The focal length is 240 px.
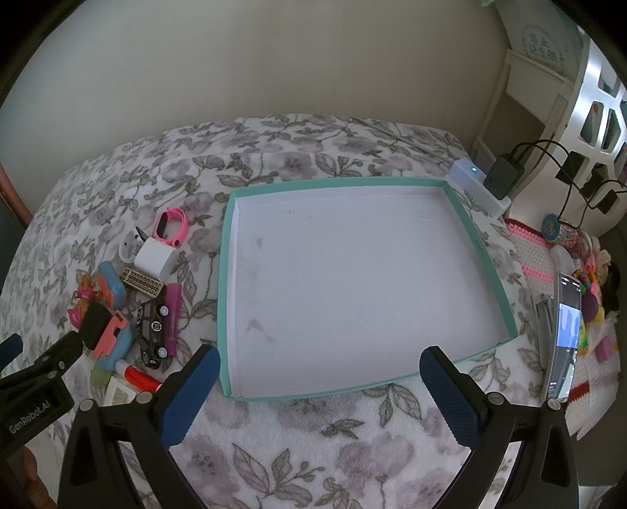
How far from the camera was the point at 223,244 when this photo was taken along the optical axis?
0.232 meters

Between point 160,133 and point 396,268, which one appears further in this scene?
point 160,133

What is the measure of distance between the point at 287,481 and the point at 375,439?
0.086 metres

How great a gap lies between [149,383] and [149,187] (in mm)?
325

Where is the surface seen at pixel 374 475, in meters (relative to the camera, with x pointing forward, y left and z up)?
(0.153, -0.050, -0.176)

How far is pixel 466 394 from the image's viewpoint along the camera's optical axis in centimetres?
6.4

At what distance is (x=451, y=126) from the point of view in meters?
0.443

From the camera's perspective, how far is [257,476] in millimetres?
152

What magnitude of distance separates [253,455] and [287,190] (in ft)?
0.942

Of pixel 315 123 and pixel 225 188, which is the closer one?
pixel 225 188

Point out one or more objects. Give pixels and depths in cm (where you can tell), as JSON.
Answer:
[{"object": "teal-rimmed white tray", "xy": [225, 274], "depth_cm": 22.2}, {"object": "white power strip", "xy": [480, 186], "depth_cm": 29.8}, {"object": "phone", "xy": [564, 337]}]

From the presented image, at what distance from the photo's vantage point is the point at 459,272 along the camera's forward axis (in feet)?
0.823

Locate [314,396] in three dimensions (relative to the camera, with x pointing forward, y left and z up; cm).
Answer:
(17.5, 0.2, -9.6)

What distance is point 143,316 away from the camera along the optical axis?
18.9 centimetres

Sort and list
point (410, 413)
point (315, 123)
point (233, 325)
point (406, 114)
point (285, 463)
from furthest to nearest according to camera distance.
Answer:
point (406, 114), point (315, 123), point (233, 325), point (410, 413), point (285, 463)

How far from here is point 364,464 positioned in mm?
160

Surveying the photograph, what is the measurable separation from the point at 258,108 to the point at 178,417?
0.584m

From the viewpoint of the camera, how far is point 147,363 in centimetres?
18.1
